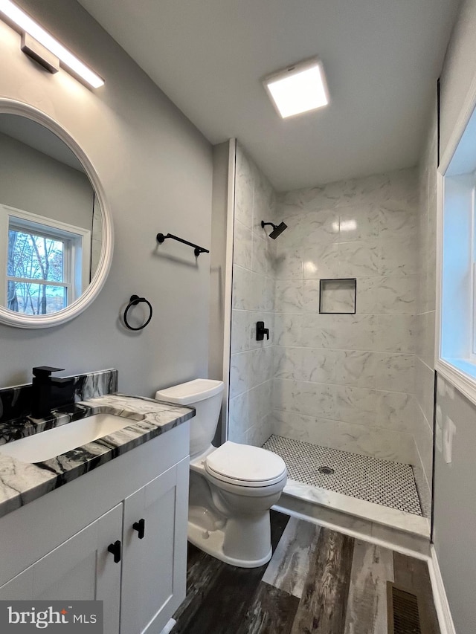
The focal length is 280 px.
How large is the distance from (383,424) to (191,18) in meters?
2.80

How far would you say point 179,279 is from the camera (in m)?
1.72

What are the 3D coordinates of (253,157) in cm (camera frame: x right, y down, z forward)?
(13, -125, 223)

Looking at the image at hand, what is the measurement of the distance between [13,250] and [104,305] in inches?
15.1

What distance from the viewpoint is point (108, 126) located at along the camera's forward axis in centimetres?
129

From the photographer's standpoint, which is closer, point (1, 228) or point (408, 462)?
point (1, 228)

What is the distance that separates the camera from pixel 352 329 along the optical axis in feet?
8.09

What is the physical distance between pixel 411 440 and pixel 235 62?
9.02 feet

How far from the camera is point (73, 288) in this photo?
3.74 ft

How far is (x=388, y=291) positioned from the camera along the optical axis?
91.8 inches

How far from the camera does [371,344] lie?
2393 millimetres

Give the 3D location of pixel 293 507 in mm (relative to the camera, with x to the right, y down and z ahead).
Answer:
(350, 1204, 1795)

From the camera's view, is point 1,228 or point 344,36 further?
point 344,36

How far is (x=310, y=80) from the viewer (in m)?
1.47

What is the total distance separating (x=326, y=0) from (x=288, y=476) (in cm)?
259

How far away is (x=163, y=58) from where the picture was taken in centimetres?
140

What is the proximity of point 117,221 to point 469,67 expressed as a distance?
4.84 ft

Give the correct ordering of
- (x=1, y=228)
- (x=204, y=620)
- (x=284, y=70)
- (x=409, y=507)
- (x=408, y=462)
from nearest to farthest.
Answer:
(x=1, y=228)
(x=204, y=620)
(x=284, y=70)
(x=409, y=507)
(x=408, y=462)

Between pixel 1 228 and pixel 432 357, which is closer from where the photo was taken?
pixel 1 228

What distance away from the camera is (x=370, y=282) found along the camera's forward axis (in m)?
2.40

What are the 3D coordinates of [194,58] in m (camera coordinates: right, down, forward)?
(-0.21, -1.27, 1.40)

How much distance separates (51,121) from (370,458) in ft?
9.58

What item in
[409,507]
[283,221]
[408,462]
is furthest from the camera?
[283,221]
